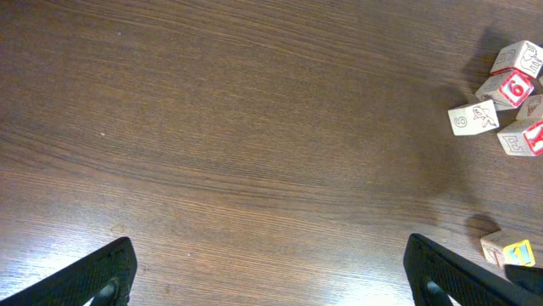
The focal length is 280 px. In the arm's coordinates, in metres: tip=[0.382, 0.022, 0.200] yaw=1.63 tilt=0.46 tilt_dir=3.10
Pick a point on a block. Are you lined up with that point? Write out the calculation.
Block: pixel (473, 118)
Where the gripper would land: (261, 183)
Error right in the image: about 0.223 m
Error up in the image: about 0.074 m
Image right, in the arm's axes = (cos(yaw), sin(yaw)) = (cos(1.63), sin(1.63)) = (-0.059, 0.998)
Image up, in the arm's axes = (-sin(yaw), cos(yaw)) = (-0.998, -0.059)
Move = error right * image right + error up * image up = 0.223 * (-0.059, 0.998) + 0.074 * (-0.998, -0.059) = (-0.087, 0.218) m
Target = tip + move = (0.382, 0.022) + (-0.087, 0.218) = (0.295, 0.240) m
Distance to move = sqrt((-0.087)^2 + 0.218^2) = 0.235 m
Lined up (within 0.02 m)? 0.235 >= 0.02, so no
